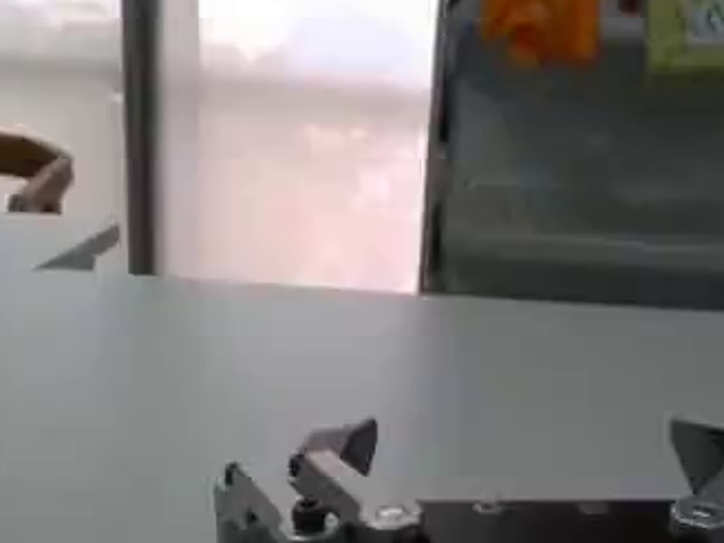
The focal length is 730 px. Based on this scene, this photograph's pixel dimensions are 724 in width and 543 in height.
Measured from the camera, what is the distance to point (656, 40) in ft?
3.51

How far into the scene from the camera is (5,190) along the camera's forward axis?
6.181ft

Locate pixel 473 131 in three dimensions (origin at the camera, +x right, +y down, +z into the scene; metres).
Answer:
(0.236, -0.293, 1.503)

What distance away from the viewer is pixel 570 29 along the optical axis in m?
1.07

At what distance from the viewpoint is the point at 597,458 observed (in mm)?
394

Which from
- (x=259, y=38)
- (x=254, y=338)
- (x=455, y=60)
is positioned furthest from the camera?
(x=259, y=38)

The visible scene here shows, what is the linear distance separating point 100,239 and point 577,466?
23.51 inches

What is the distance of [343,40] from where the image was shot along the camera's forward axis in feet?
5.54

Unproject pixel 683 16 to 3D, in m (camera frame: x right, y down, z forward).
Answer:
(0.501, -0.400, 1.064)

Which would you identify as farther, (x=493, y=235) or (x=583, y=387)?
(x=493, y=235)

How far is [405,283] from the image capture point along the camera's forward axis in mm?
1806

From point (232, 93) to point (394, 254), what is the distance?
534 mm

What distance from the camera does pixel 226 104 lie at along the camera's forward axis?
1781 mm

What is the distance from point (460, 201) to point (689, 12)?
0.53 m

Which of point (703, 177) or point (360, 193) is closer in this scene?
point (703, 177)

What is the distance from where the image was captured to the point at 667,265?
45.24 inches

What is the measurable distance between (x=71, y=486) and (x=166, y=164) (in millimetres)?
1549

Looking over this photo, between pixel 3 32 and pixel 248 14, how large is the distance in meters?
0.57

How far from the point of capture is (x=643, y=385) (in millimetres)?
489

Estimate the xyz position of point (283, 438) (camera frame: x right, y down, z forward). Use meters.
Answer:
(-0.041, 0.092, 0.417)

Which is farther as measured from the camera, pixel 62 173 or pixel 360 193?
pixel 360 193

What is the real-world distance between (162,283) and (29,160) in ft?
3.89

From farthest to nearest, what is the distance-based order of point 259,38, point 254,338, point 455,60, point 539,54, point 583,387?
point 259,38 → point 455,60 → point 539,54 → point 254,338 → point 583,387
